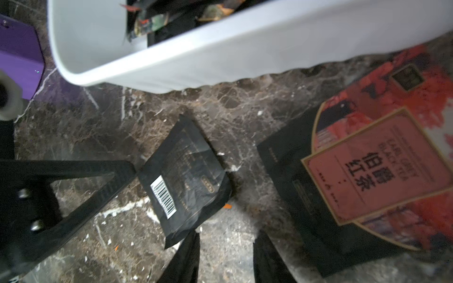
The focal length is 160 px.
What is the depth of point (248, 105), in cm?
11.4
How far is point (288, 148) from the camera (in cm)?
9.9
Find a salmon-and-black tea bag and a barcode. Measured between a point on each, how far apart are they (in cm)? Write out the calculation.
Salmon-and-black tea bag: at (367, 171), depth ≈ 8.2 cm
Barcode: at (163, 197), depth ≈ 15.0 cm
Difference across the image ≈ 13.5 cm
Depth difference = 15.0 - 8.2 = 6.8 cm
Distance = sqrt(difference across the image^2 + depth difference^2) = sqrt(13.5^2 + 6.8^2) = 15.1 cm
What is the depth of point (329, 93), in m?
0.092
